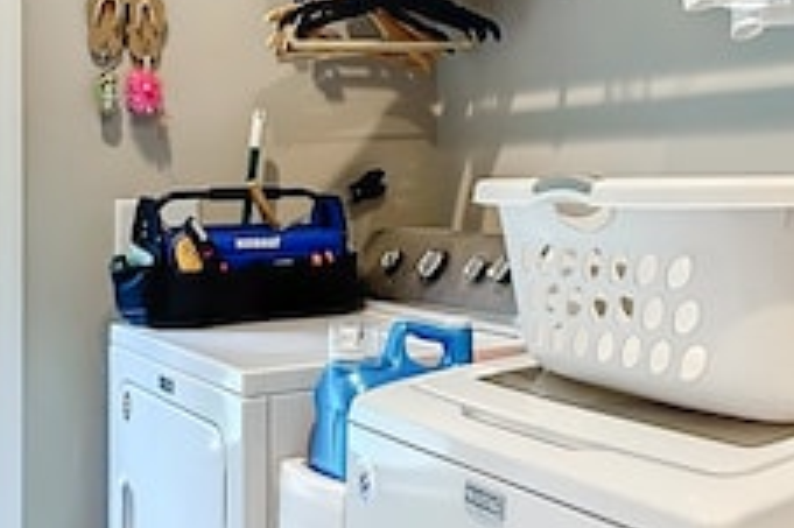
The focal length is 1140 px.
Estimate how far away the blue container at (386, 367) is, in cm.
156.6
